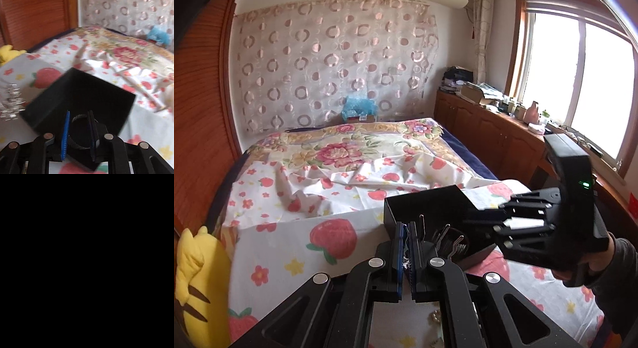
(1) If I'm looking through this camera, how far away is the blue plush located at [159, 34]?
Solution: Close to 138.2 cm.
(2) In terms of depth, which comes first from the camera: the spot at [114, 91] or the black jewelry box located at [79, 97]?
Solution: Looks like the spot at [114, 91].
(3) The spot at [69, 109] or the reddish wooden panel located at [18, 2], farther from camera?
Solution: I think the reddish wooden panel located at [18, 2].
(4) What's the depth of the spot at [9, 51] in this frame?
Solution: About 51.8 cm.
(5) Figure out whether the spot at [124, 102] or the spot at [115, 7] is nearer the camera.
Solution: That's the spot at [124, 102].
